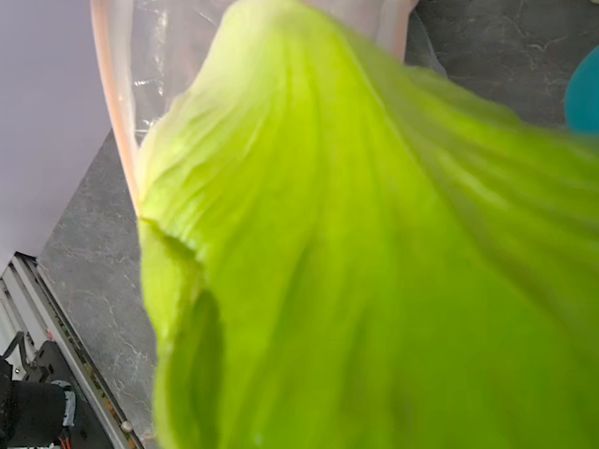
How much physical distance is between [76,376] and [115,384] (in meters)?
0.070

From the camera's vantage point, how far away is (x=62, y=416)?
1.446ft

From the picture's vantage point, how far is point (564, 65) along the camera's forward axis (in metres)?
0.321

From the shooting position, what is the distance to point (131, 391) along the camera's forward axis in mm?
435

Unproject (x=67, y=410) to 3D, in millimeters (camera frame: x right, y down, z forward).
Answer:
(-257, 192, 448)

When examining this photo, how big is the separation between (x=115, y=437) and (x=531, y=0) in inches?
20.74

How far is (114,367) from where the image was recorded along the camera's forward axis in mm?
459

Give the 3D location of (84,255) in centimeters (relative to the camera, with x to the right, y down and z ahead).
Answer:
(-29.6, 4.0, 56.2)

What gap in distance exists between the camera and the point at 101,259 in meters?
0.539

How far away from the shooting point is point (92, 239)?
0.565m

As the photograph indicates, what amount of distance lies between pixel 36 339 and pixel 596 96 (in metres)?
0.634

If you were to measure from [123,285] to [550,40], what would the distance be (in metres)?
0.474

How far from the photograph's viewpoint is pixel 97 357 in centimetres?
48.0

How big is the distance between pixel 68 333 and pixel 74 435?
13.3 centimetres

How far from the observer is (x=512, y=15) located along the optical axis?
0.356 meters

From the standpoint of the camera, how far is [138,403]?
424 mm

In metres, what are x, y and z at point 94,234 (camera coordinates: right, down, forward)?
(-0.285, 0.013, 0.567)
